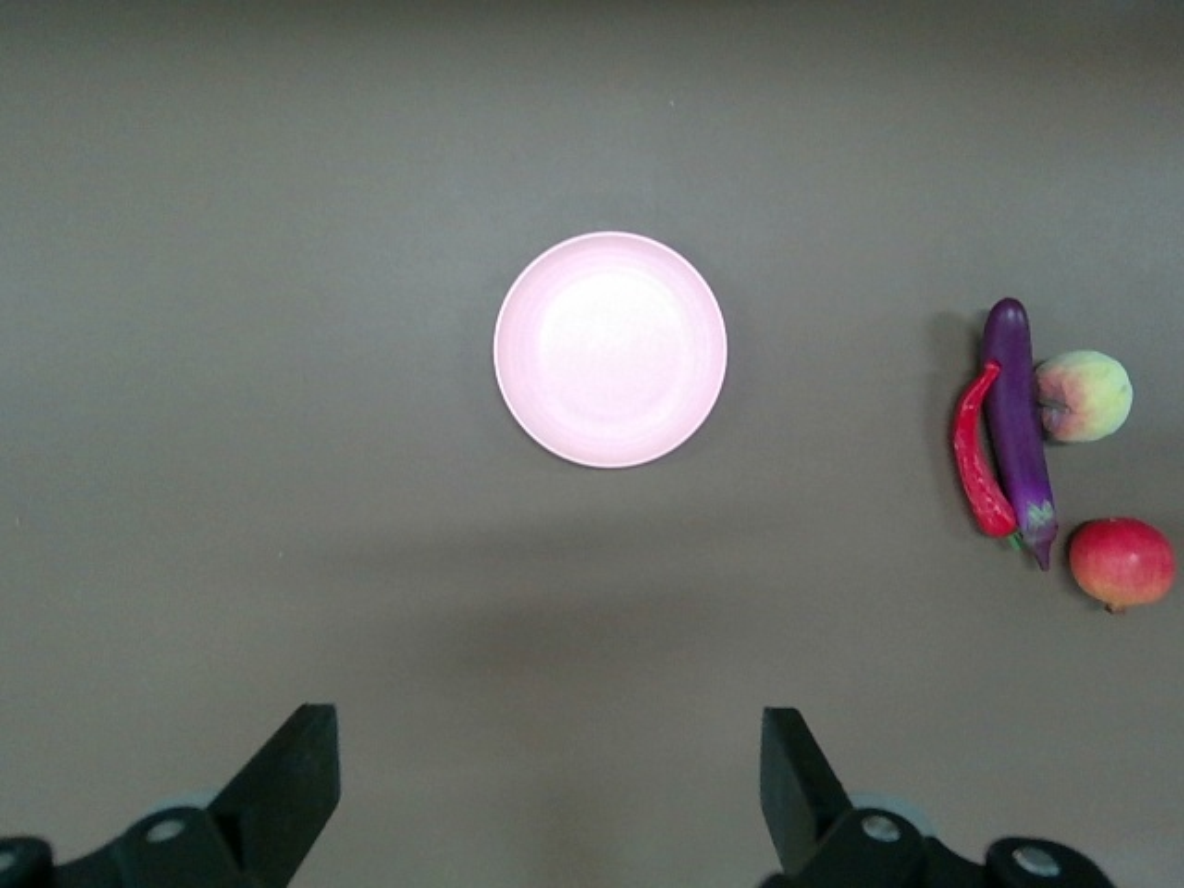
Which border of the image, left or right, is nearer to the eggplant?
right

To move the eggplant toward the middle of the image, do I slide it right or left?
left

